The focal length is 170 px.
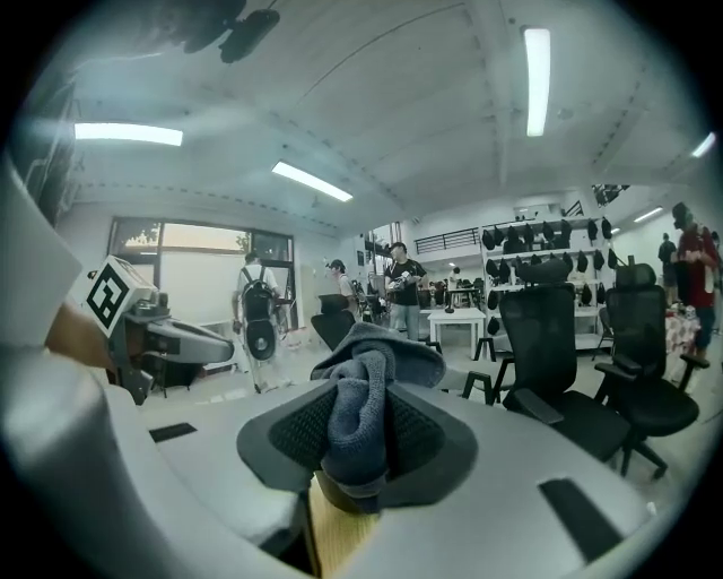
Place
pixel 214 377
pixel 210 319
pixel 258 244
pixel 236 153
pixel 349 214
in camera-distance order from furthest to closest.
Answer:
1. pixel 349 214
2. pixel 258 244
3. pixel 210 319
4. pixel 214 377
5. pixel 236 153

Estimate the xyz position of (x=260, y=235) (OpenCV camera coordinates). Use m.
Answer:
(-2.159, -1.233, 3.202)

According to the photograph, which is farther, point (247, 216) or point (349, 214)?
point (349, 214)

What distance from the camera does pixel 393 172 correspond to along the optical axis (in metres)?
2.32

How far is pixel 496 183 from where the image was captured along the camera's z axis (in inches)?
89.83

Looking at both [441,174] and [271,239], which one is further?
[271,239]

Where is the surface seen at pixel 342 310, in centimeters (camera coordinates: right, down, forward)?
(-19.5, 15.9, 166.2)

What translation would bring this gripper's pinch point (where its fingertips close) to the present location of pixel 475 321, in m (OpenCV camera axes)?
(1.138, 0.224, 1.435)

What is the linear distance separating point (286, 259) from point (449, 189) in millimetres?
3684

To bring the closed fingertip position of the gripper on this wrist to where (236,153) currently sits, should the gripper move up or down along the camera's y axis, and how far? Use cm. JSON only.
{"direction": "up", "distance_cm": 179.6}

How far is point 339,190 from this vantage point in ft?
7.10

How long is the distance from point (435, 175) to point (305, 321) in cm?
368.7

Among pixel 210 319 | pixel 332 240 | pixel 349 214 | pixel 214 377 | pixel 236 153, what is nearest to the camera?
pixel 236 153

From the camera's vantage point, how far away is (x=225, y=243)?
2.67 m

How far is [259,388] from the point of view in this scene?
192.4cm

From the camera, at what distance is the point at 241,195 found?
2326 millimetres

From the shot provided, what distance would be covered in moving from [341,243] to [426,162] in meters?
3.07

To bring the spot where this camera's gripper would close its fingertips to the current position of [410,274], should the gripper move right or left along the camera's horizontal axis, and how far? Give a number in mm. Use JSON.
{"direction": "right", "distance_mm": 609}

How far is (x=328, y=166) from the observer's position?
207.9 cm

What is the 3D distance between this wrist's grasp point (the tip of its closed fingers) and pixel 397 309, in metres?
2.13

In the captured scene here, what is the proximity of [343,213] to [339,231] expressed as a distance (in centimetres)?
85.5

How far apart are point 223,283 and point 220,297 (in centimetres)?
27.6

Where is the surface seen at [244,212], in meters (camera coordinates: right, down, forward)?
(-2.222, -1.546, 2.669)

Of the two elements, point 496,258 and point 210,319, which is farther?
point 210,319

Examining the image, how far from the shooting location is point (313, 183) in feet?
6.31

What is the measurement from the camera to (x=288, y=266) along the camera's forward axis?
145.73 inches

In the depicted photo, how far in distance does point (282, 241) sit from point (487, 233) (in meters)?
3.89
